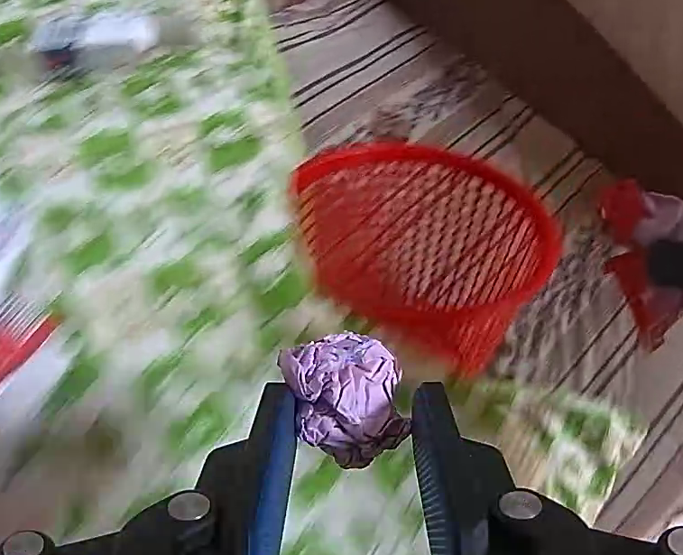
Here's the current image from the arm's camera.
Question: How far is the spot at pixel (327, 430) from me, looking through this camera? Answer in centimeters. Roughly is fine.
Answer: 11 centimeters

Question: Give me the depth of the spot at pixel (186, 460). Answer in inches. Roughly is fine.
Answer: 8 inches

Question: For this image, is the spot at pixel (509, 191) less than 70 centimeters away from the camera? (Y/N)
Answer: Y

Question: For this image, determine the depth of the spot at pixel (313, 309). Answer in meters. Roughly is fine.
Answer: 0.31 meters

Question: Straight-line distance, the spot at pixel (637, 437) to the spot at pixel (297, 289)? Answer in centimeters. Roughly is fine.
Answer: 35 centimeters

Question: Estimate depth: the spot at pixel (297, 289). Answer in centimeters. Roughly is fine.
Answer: 31 centimeters

